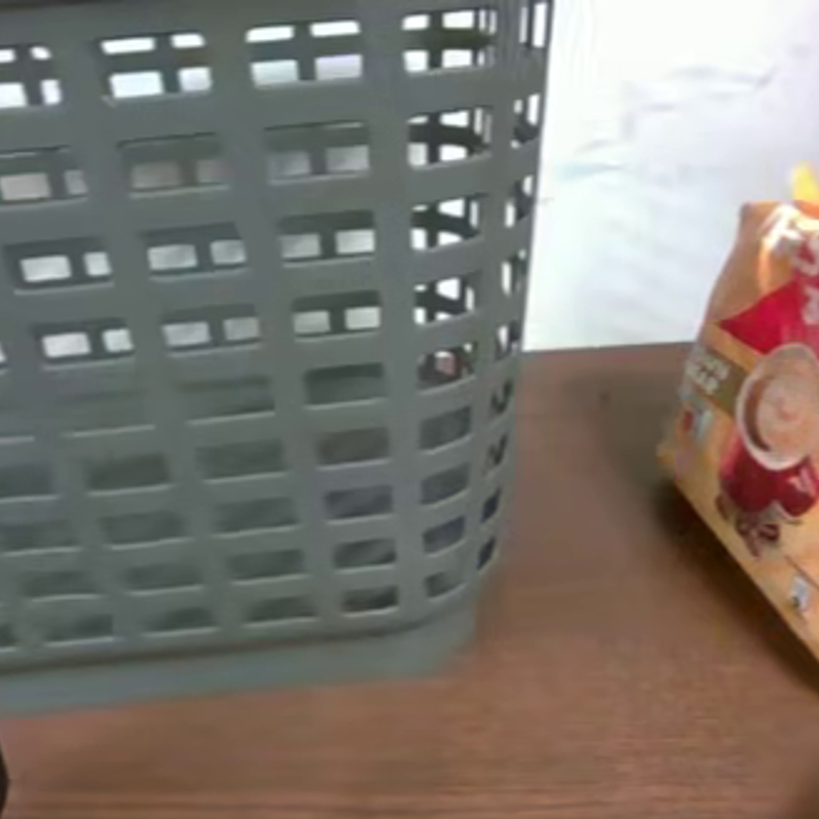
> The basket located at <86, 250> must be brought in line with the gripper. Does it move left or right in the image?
Right
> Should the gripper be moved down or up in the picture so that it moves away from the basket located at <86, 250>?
Down
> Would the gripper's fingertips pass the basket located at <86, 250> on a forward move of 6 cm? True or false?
False
